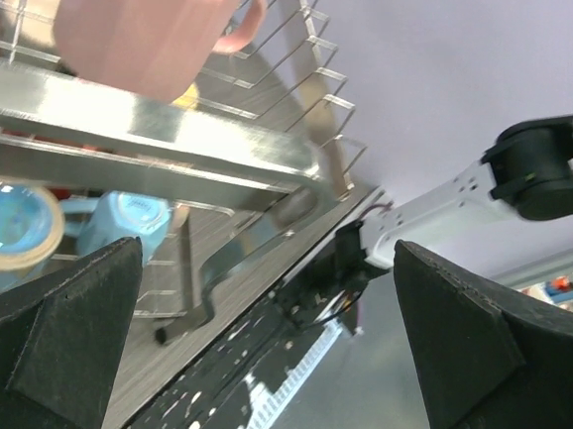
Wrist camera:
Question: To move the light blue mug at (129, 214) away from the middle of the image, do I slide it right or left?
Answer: left

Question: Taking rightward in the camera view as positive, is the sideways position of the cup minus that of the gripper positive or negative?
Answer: negative

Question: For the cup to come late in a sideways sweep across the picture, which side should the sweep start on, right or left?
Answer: right

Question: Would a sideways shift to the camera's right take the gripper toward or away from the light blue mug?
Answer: away from

